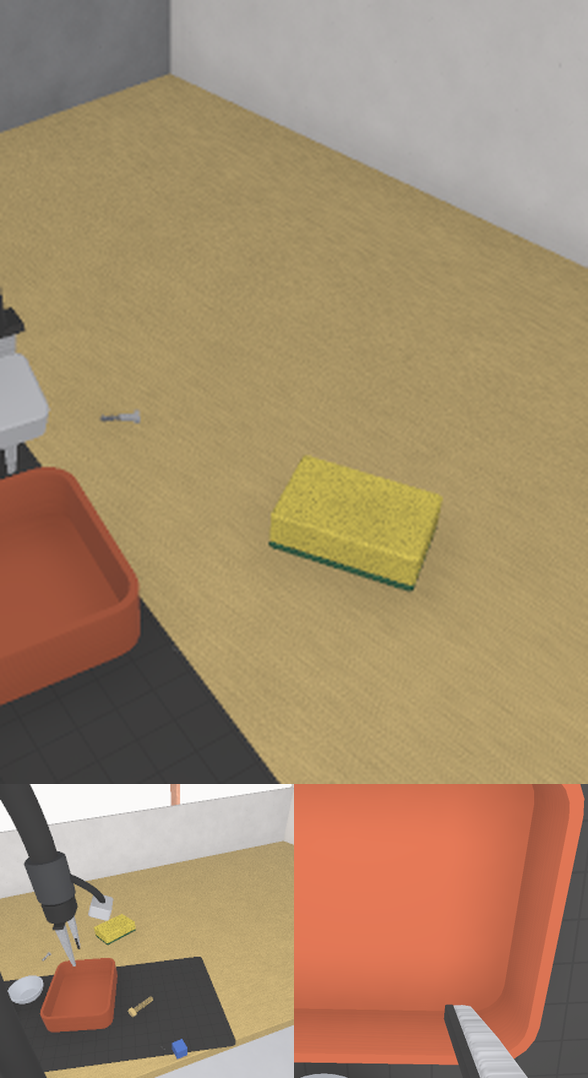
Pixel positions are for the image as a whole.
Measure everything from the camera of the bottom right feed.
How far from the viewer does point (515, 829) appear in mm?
242

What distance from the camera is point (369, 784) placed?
221 mm

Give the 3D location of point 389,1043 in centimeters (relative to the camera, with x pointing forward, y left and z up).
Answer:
(24.2, 2.8, -6.0)

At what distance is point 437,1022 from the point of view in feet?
0.87

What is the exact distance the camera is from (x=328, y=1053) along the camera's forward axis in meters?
0.23

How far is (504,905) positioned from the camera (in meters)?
0.26

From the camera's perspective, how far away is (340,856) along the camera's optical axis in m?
0.23

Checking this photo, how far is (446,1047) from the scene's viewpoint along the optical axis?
245 millimetres

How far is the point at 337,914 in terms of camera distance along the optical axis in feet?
0.80

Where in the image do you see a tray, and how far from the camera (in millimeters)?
[355,893], 241 millimeters
